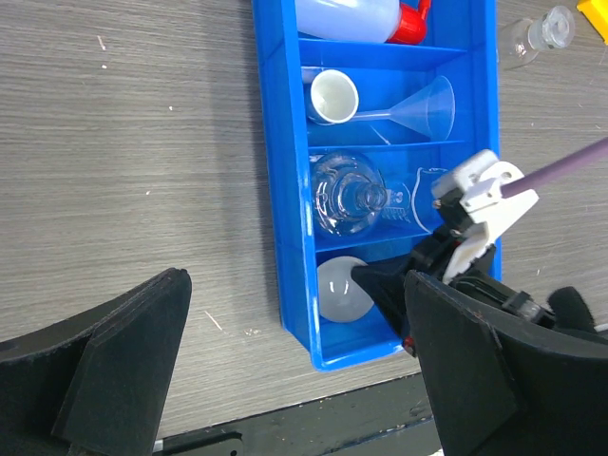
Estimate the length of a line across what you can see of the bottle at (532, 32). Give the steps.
Actual size: about 3.6 cm
Endpoints: (526, 18), (540, 51)
Size in pixels = sqrt((540 - 526)^2 + (51 - 18)^2) = 36 px
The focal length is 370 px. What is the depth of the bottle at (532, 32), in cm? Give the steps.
Depth = focal length * actual size / size in pixels = 370 * 3.6 / 36 = 37.0 cm
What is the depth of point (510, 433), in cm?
7.6
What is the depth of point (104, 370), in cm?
8.4
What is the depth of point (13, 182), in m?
0.272
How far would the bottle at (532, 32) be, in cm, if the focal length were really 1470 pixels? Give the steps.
Depth = focal length * actual size / size in pixels = 1470 * 3.6 / 36 = 147.0 cm
